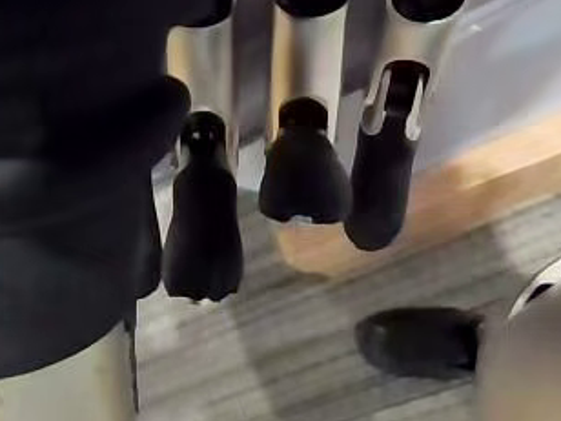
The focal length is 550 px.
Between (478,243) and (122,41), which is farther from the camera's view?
(478,243)

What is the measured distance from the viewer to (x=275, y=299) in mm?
649

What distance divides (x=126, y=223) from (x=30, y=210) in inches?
0.49

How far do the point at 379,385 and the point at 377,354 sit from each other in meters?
0.03

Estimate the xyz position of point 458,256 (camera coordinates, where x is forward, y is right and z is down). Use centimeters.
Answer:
(60.7, 18.6, 4.9)

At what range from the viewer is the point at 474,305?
1.956 feet

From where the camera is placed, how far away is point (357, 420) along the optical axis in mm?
605

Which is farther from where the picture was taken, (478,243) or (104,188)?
(478,243)

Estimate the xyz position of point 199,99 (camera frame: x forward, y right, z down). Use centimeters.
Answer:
(12.5, -1.9, -2.5)

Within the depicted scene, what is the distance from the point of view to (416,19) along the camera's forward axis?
0.384 feet

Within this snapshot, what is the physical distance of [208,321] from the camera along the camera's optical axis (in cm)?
66.6

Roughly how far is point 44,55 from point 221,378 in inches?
25.47

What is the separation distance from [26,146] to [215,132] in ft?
0.28

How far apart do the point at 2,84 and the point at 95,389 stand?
0.122 feet

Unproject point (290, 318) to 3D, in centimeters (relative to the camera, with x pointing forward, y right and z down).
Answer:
(64.1, 1.1, 12.6)

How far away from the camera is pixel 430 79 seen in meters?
0.13

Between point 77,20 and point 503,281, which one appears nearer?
point 77,20

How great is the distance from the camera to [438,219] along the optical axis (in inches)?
21.06

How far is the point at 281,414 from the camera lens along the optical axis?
62.8 cm

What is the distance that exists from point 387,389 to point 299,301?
0.436 ft

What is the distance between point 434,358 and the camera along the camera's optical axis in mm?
582
